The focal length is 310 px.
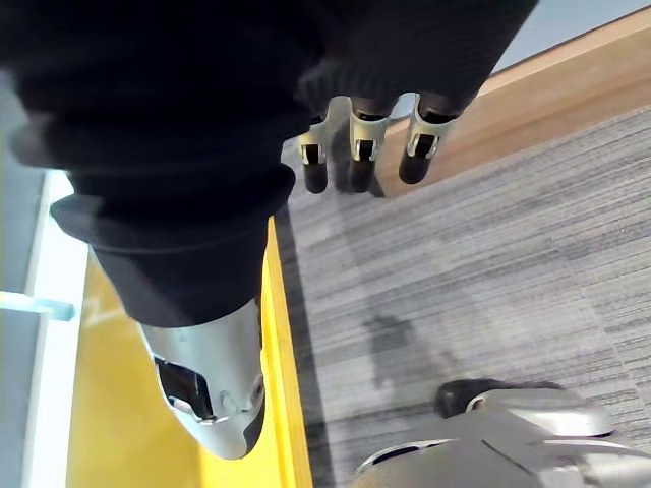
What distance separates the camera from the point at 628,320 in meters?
0.465

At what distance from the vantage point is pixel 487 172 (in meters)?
0.622

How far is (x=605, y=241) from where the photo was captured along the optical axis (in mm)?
507

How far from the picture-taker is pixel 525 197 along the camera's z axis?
0.578 metres

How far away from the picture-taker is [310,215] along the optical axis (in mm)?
763

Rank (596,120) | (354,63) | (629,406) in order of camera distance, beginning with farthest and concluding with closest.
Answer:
(596,120), (629,406), (354,63)

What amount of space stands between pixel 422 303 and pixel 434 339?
0.068 metres

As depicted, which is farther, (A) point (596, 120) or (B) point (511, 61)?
(A) point (596, 120)

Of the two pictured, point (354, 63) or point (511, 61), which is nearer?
point (354, 63)

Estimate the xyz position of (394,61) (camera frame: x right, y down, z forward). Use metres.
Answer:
(0.017, -0.044, 0.070)

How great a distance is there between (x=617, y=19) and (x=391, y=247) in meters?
0.467

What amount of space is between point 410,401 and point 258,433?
46.2 centimetres

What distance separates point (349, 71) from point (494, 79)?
0.519 meters

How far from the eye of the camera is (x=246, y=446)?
0.160m

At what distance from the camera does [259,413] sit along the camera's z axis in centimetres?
15.7

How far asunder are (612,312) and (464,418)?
37.1 centimetres

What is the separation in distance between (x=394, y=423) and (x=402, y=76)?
0.595 metres

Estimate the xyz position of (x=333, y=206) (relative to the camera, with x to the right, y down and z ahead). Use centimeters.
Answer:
(3.7, -11.9, 74.5)

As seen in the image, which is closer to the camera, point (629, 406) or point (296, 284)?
point (629, 406)

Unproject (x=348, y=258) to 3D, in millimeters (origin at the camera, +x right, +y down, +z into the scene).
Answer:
(68, 6, 685)

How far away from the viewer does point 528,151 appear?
0.601 m

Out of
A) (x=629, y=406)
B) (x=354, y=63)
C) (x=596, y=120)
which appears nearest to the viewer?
(x=354, y=63)

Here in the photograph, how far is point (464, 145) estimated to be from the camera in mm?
560
